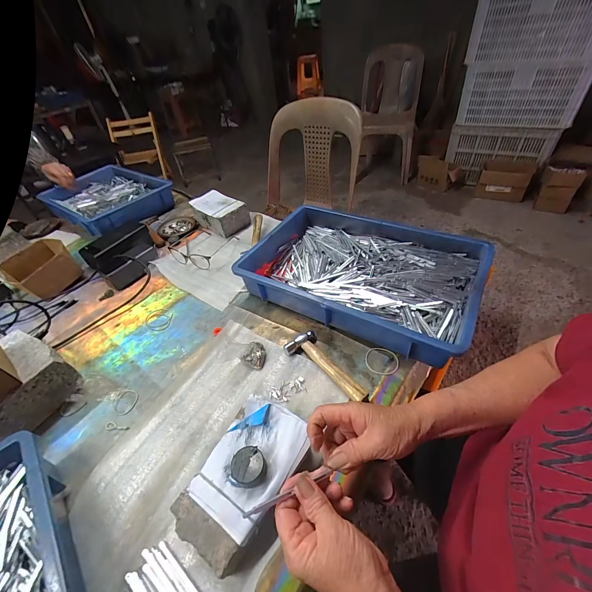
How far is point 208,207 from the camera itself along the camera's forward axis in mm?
764

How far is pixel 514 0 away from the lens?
1066 millimetres

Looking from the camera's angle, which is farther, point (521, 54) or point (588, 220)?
point (588, 220)

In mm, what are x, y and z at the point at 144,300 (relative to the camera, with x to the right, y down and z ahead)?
(-334, 10, 625)

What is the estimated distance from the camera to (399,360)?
0.469 metres

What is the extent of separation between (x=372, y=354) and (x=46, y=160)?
1150 mm

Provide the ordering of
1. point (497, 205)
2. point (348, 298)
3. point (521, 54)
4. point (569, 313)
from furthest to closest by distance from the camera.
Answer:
1. point (497, 205)
2. point (521, 54)
3. point (569, 313)
4. point (348, 298)

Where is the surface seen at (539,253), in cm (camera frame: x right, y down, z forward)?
(106.5, -18.7, 123.9)

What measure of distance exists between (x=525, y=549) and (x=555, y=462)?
64 millimetres

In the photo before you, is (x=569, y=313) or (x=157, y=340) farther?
(x=569, y=313)

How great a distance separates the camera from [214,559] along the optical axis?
284 mm

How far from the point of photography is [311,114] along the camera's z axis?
0.882 metres

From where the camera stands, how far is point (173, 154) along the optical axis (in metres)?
2.023

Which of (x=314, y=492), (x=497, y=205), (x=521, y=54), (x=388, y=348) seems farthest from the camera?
(x=497, y=205)

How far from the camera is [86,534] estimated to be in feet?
1.065

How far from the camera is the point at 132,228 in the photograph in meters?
0.709

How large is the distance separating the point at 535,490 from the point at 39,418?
610 mm

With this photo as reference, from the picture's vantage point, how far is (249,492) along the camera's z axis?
32.0 cm

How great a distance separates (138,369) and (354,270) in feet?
1.458

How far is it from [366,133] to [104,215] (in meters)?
1.395

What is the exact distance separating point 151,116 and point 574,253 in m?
2.431

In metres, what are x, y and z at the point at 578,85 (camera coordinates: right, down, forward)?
(1.147, -0.855, 1.152)

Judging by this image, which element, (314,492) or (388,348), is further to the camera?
(388,348)
